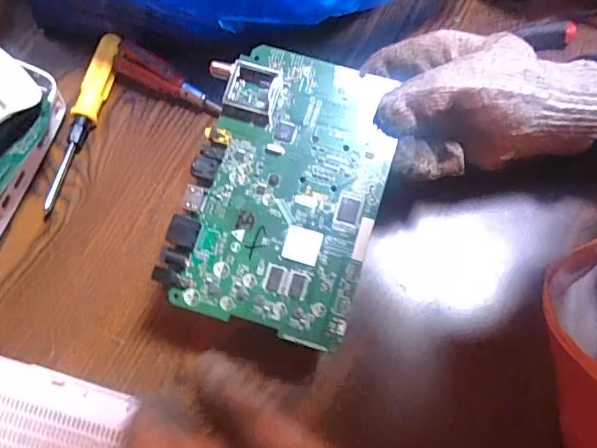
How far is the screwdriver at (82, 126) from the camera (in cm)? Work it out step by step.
Opposite edges: (116, 35), (44, 217)
True size across the line of sight ≈ 15.5 cm
Size in pixels = √((116 - 44)² + (217 - 35)²) = 196 px
Focal length ≈ 470 px
Distance = focal length · true size / size in pixels = 470 · 15.5 / 196 = 37.2 cm
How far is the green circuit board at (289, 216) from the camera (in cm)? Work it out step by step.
Opposite edges: (319, 59), (246, 322)
True size across the line of sight ≈ 15.8 cm
Size in pixels = √((319 - 246)² + (322 - 59)²) = 273 px
Distance = focal length · true size / size in pixels = 470 · 15.8 / 273 = 27.2 cm
